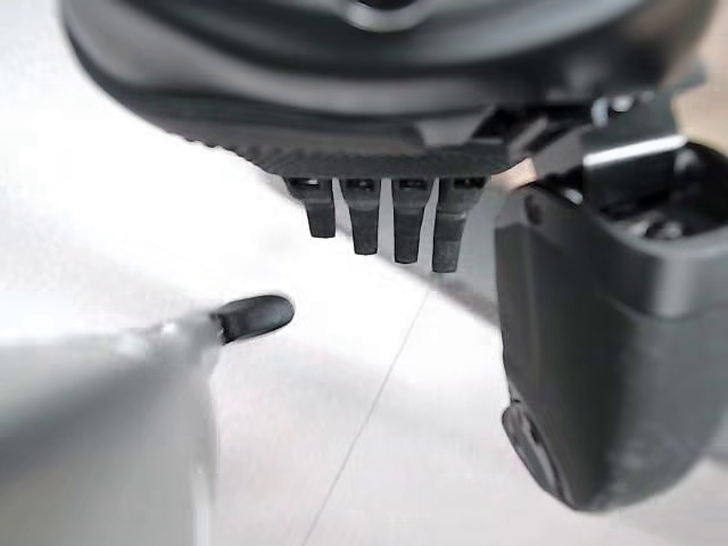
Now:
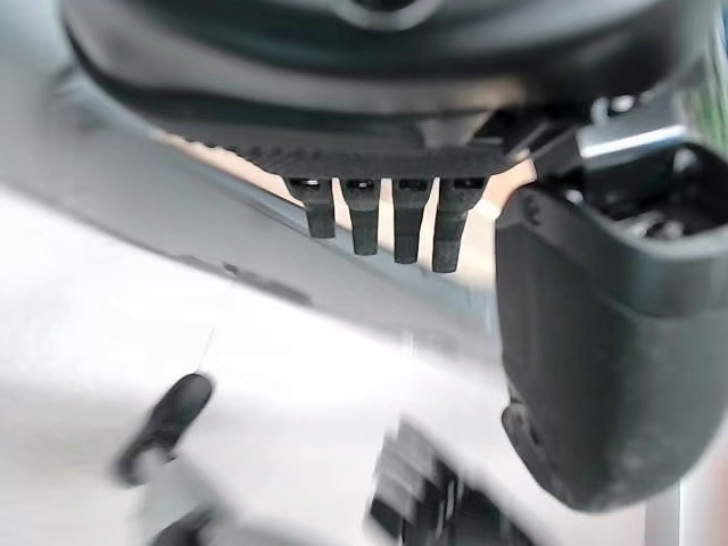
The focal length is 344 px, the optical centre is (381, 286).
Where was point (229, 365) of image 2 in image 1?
[387, 384]
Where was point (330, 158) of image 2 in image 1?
on the gripper
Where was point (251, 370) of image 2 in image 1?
[406, 392]
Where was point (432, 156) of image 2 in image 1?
on the gripper
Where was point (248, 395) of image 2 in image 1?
[399, 416]
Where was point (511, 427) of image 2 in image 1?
on the gripper
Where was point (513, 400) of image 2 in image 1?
on the gripper
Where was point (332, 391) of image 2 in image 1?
[480, 432]
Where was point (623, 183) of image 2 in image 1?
on the gripper
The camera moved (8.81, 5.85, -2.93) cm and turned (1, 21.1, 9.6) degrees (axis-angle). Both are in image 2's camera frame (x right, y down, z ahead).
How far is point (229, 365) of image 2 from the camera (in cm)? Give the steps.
In image 1: (387, 384)
Lens distortion: small
Without the rotation = (387, 384) rotated by (-1, -21.1, -9.6) degrees = (274, 405)
Shift in x = 274 − 229 = 45 px
Pixels from centre = 274 − 381 = -107 px
Depth = (focal length × move right − pixels from centre × move ahead) / shift = (344 × 8.81 − (-107) × (-2.93)) / 45 = (3030.64 − 313.51) / 45 = 2717.13 / 45 = 60.4 cm
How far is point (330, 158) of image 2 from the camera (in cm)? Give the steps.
In image 1: it moves with the camera, so can't triangulate
Depth ≈ 6.7 cm
